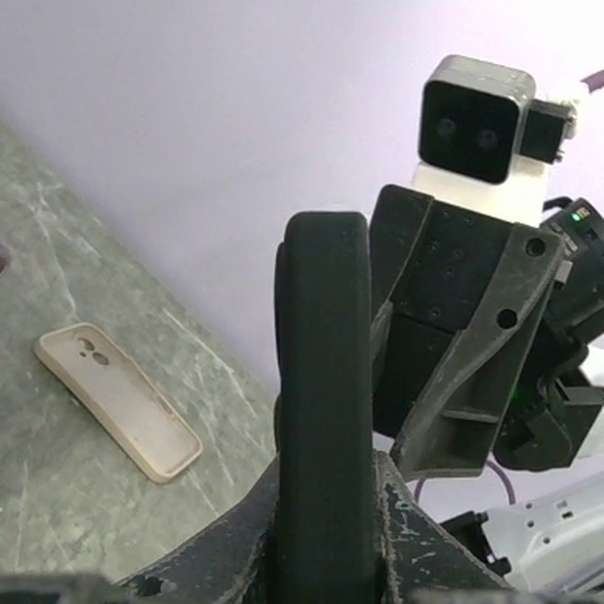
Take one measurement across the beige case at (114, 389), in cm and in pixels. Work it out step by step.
Real span ≈ 15.8 cm
Edge pixels: (58, 329), (186, 467)
Apparent span = √((186 − 58)² + (467 − 329)²) = 188 px
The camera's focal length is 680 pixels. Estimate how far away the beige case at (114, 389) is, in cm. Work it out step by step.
Distance from the camera = focal length × real span / apparent span = 680 × 15.8 / 188 = 57.1 cm
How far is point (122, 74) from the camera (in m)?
0.745
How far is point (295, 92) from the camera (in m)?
0.726
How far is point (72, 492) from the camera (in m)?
0.461
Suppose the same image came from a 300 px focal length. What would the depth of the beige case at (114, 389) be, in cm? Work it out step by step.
Distance from the camera = focal length × real span / apparent span = 300 × 15.8 / 188 = 25.2 cm
